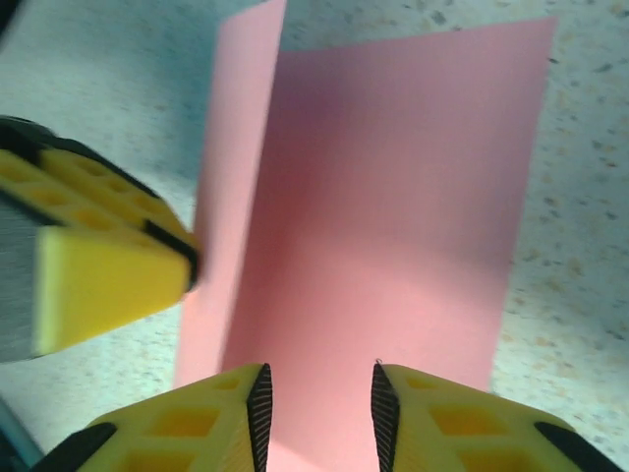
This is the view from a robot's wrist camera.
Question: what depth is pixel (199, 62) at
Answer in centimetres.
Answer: 19.7 cm

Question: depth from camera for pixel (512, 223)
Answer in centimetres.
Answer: 11.5 cm

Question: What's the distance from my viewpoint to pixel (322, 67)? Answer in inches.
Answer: 6.0 in

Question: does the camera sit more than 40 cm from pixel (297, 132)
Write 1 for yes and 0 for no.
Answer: 0

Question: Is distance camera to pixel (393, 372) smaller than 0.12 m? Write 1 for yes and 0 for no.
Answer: 1

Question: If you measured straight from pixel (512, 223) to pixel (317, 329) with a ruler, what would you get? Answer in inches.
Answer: 3.4 in

